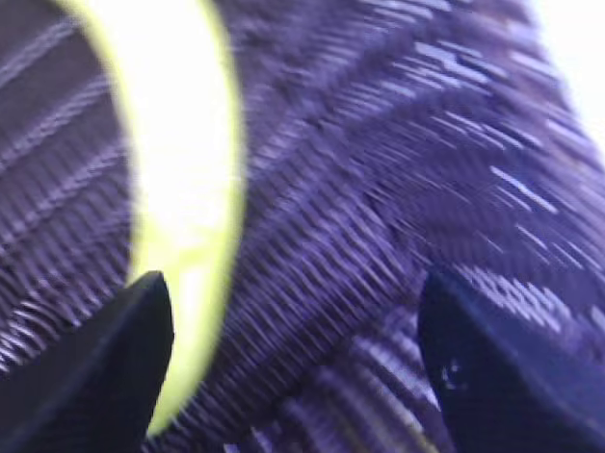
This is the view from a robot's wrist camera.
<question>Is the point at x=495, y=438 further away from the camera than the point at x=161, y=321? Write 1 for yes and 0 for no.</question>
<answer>0</answer>
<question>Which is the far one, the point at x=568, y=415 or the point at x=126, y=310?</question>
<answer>That would be the point at x=126, y=310.</answer>
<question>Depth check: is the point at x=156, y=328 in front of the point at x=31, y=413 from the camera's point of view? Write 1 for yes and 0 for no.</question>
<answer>0</answer>
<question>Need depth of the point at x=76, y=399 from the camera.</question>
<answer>The depth is 7.2 cm.</answer>
